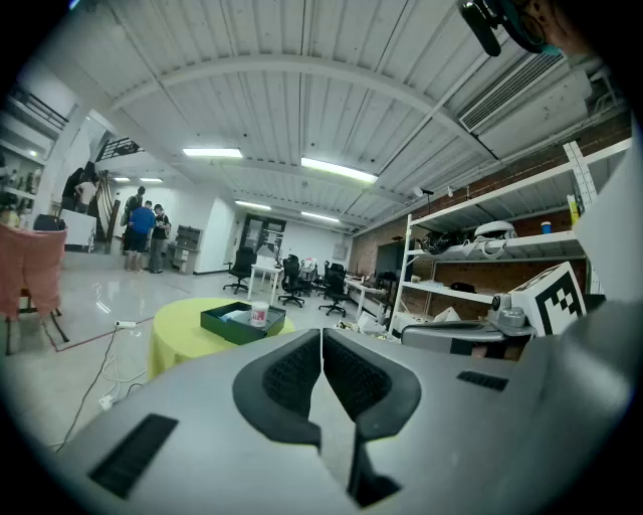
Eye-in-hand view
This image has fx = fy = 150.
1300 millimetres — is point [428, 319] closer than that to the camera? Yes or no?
no

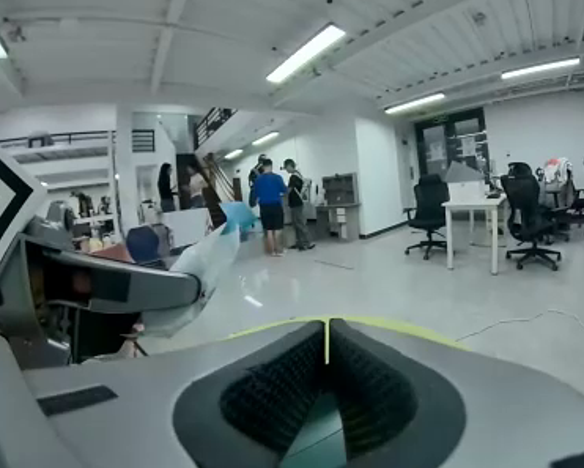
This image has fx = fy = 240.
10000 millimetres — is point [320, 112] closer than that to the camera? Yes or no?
yes

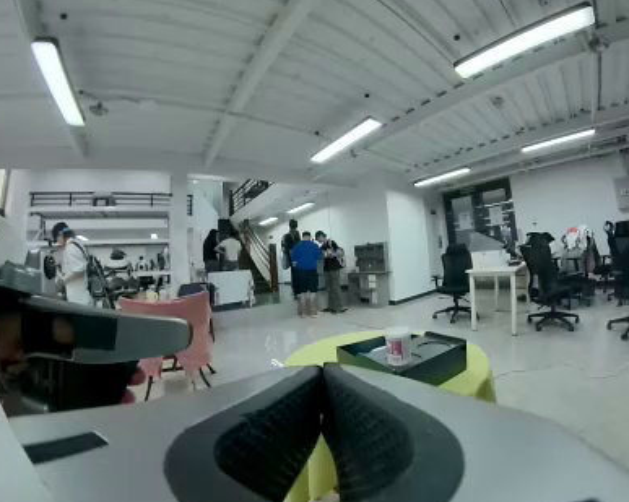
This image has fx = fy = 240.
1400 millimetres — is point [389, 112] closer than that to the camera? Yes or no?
no

